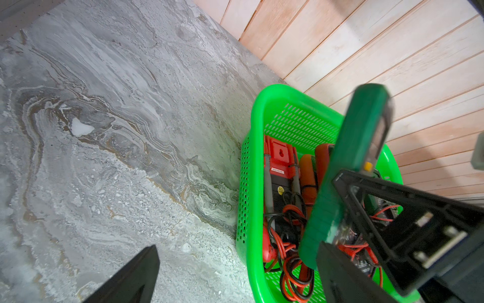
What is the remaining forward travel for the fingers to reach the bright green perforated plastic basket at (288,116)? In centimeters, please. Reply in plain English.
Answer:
It's 20.5 cm.
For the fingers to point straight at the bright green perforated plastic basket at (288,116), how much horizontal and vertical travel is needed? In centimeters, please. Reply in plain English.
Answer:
Just 8.0 cm right and 1.7 cm up.
